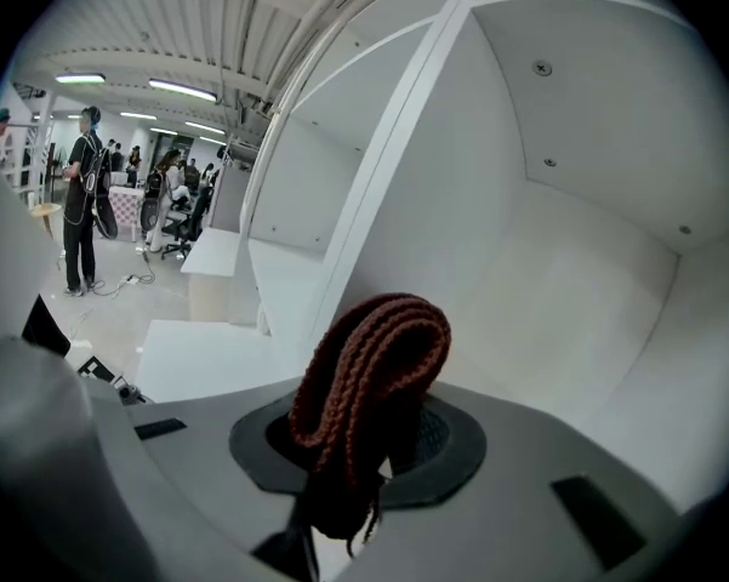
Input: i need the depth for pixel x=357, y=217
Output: The depth is 4 inches.
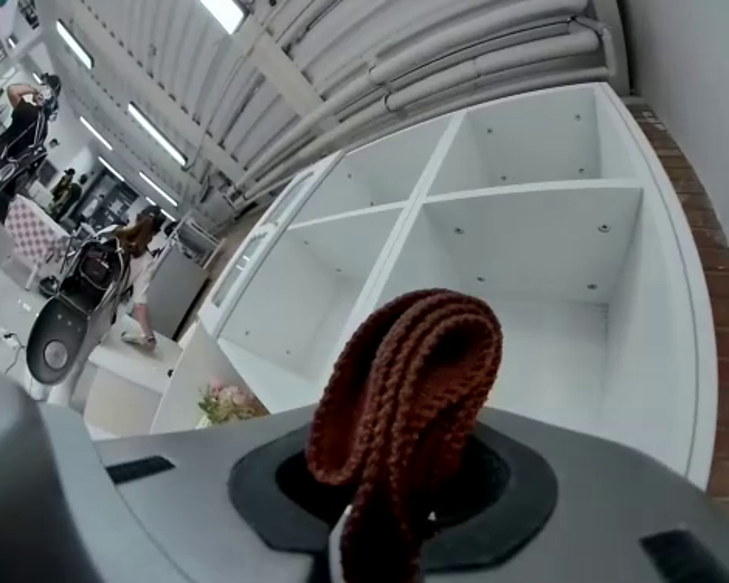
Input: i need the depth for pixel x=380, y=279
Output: The depth is 11 inches.
